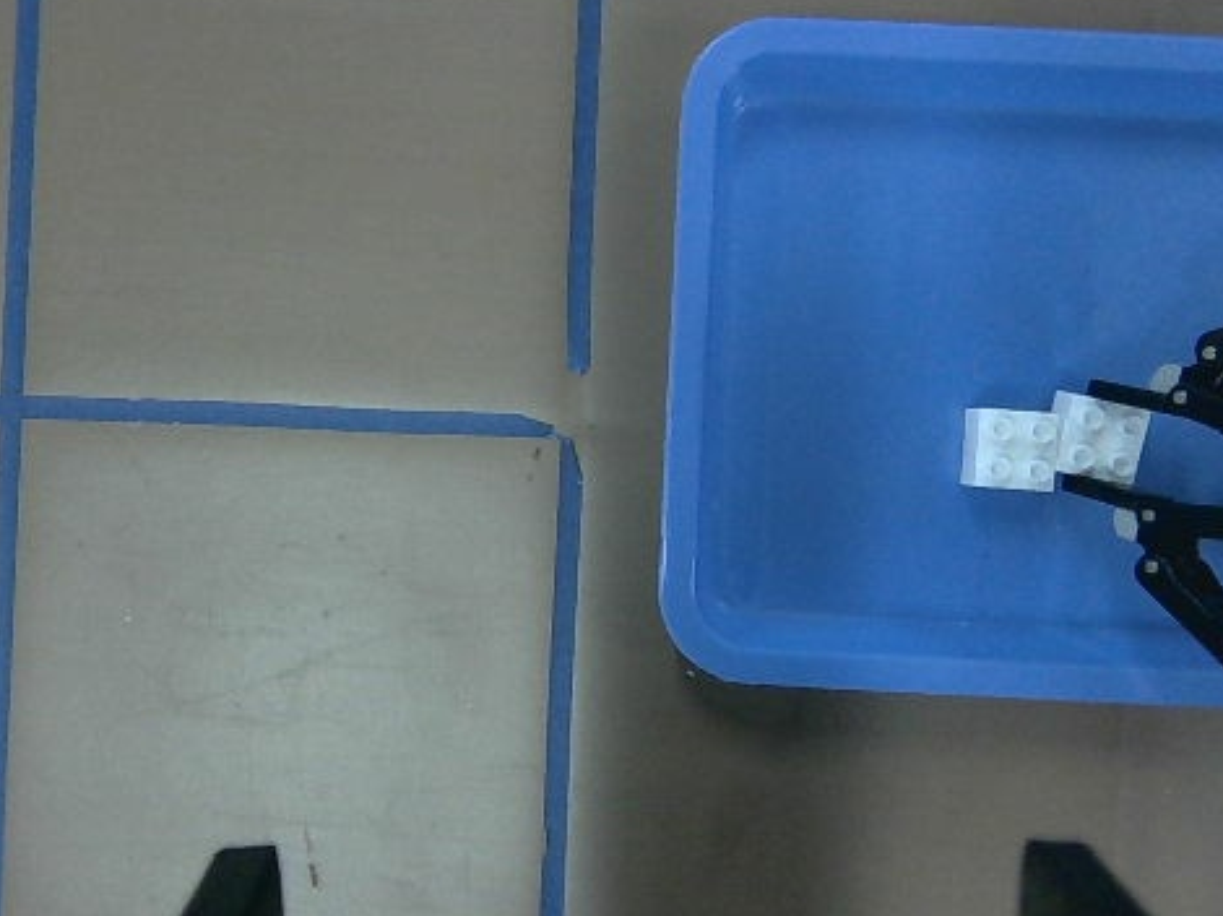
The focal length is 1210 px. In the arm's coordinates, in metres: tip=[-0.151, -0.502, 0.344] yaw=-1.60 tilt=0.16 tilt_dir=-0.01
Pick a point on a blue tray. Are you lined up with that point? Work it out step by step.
Blue tray: pixel (935, 222)
Where the gripper would land: (604, 594)
Error right in the image ≈ 0.144 m
Error up in the image ≈ 0.154 m
Image right, in the arm's axes = (cos(yaw), sin(yaw)) = (cos(-1.60), sin(-1.60)) = (-0.029, -1.000)
Image up, in the arm's axes = (-sin(yaw), cos(yaw)) = (1.000, -0.029)
Move = error right · image right + error up · image up = 0.144 · (-0.029, -1.000) + 0.154 · (1.000, -0.029) = (0.150, -0.148) m
Target = tip + move = (-0.151, -0.502) + (0.150, -0.148) = (-0.001, -0.650) m
Length of the move = √(0.150² + (-0.148)²) = 0.211 m
Lined up (within 0.02 m)? 0.211 ≥ 0.02, so no
